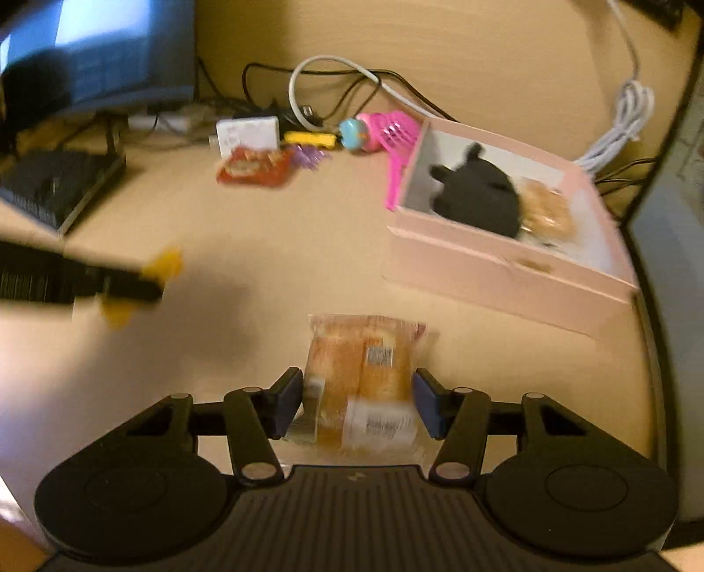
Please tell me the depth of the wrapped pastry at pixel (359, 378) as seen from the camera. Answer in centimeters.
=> 13.7 cm
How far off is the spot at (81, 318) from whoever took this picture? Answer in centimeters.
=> 22.2 cm
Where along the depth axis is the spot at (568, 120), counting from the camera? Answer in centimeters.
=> 31.3 cm
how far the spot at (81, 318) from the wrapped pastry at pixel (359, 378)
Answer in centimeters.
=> 26.9 cm
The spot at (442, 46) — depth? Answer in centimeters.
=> 30.6 cm
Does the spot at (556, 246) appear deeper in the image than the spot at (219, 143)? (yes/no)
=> no
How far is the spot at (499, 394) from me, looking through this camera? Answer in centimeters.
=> 21.3 cm
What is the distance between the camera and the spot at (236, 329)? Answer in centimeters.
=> 23.2 cm
